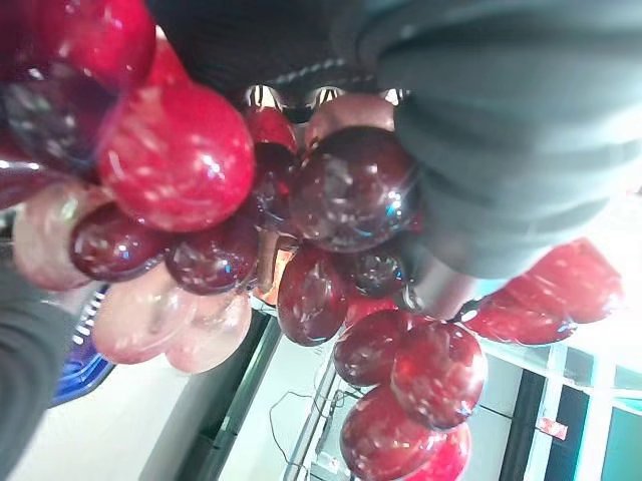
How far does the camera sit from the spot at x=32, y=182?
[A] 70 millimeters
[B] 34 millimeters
[A] 70 millimeters
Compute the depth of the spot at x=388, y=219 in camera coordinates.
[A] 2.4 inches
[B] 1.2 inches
[A] 2.4 inches
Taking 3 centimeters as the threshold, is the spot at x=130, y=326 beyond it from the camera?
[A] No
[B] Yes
[B] Yes
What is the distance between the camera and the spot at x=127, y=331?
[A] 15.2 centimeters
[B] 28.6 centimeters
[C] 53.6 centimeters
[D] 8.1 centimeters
[D] 8.1 centimeters
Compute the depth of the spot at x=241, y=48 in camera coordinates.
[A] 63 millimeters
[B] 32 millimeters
[A] 63 millimeters
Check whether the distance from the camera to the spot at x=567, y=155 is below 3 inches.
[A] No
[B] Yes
[B] Yes
